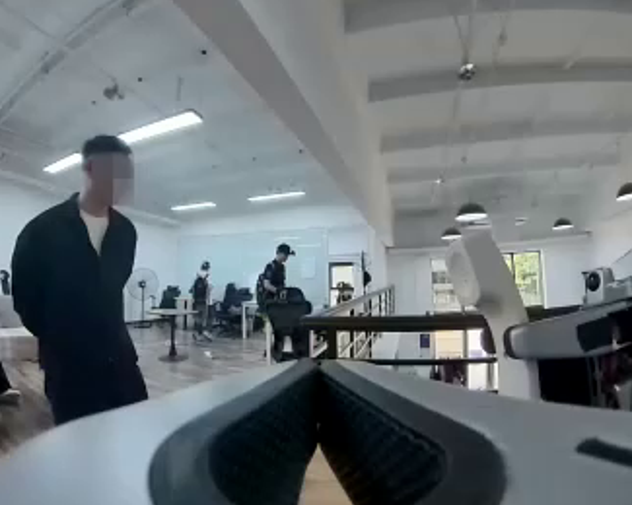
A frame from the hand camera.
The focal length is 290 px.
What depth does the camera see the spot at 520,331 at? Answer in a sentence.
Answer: The distance from the camera to the spot at 520,331 is 0.18 m.
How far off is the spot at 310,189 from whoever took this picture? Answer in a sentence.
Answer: The spot at 310,189 appears at a camera distance of 6.30 m.
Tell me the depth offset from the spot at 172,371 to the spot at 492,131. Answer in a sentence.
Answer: The depth gap between the spot at 172,371 and the farther spot at 492,131 is 0.81 m.
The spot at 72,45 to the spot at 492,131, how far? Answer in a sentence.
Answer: The straight-line distance between the spot at 72,45 and the spot at 492,131 is 5.99 m.
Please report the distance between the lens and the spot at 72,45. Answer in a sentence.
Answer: Looking through the camera, the spot at 72,45 is about 1.99 m away.
